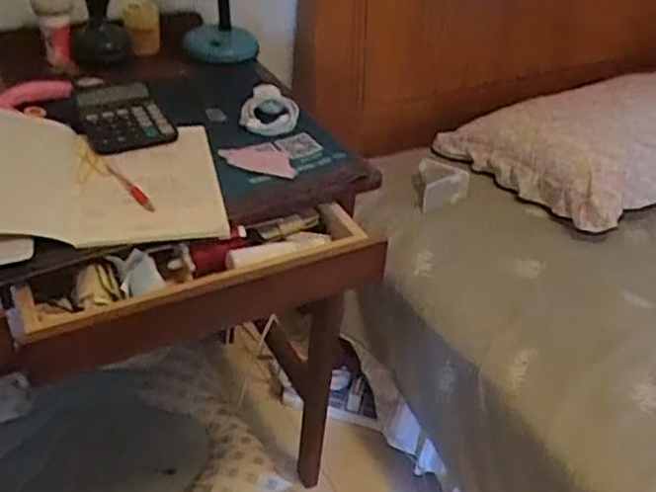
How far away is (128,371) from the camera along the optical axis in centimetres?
136.1

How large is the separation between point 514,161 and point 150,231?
0.77 metres

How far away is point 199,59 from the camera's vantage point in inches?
41.69

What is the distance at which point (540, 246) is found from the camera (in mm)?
1181

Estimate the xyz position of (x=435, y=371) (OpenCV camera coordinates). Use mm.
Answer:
(175, 205, 1105)

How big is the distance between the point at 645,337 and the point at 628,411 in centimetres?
19.8

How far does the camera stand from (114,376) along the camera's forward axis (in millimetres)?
1362

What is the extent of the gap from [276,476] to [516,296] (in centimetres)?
55.6

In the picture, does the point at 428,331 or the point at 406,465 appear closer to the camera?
the point at 428,331

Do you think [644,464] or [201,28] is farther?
[201,28]

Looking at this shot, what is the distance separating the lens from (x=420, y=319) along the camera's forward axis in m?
1.08

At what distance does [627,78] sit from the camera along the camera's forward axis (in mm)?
1326

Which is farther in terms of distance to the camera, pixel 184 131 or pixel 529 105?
pixel 529 105

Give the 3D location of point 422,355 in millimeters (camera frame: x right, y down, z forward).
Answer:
(152, 176, 1095)

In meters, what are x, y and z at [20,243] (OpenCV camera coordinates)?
(-0.316, -0.003, 0.697)

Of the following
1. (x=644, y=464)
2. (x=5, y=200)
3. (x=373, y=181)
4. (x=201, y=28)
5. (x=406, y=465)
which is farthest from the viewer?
(x=406, y=465)

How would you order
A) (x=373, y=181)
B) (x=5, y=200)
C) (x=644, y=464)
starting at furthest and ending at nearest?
(x=644, y=464) → (x=373, y=181) → (x=5, y=200)

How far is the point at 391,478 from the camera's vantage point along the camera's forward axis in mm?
1313

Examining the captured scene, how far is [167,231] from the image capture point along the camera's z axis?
0.75m

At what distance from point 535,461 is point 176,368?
72.0cm

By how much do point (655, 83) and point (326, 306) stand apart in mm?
782

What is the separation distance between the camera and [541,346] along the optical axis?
42.39 inches

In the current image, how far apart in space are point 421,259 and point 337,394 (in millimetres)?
396
